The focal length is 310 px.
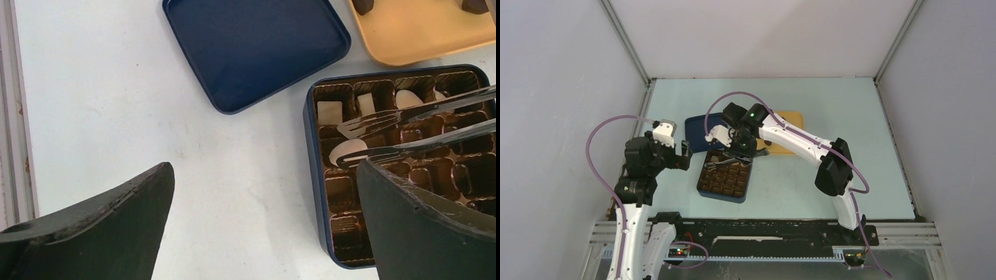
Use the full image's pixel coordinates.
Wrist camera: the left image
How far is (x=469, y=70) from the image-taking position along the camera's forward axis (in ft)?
0.992

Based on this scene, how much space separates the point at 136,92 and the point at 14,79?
0.158 metres

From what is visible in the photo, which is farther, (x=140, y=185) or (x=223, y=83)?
(x=223, y=83)

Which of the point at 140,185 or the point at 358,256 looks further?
the point at 358,256

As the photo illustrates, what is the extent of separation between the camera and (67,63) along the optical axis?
40.6 centimetres

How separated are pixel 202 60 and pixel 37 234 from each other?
13.42 inches

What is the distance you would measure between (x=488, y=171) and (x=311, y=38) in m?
0.242

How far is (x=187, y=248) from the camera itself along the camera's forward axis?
350mm

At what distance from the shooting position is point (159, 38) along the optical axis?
0.401 m

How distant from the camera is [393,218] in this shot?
10.3cm

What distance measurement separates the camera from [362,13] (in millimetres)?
374

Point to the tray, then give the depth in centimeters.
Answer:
(403, 23), 37.2 centimeters

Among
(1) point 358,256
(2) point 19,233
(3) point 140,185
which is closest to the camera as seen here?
(2) point 19,233

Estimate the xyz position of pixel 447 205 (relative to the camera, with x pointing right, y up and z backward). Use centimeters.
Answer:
(5.8, -1.9, -8.8)

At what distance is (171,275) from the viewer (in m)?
0.346

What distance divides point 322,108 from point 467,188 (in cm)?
18.1

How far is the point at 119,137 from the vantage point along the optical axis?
0.381 meters

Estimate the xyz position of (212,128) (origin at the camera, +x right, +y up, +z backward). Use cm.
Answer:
(-4.0, 1.3, -37.2)
